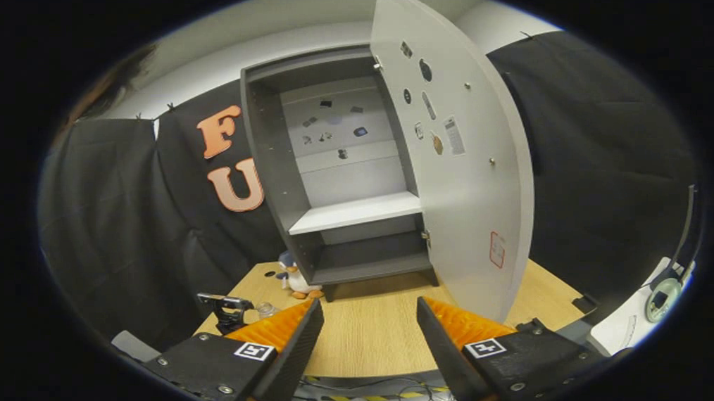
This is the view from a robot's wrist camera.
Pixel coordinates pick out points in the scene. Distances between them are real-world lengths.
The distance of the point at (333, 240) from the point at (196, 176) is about 0.878m.
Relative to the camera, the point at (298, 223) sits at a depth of 0.687m.
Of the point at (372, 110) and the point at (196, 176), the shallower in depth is the point at (372, 110).
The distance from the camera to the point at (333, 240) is 0.962m.
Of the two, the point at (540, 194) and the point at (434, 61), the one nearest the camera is the point at (434, 61).
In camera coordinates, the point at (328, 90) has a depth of 0.804m.
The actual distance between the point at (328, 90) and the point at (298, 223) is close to 0.604m.
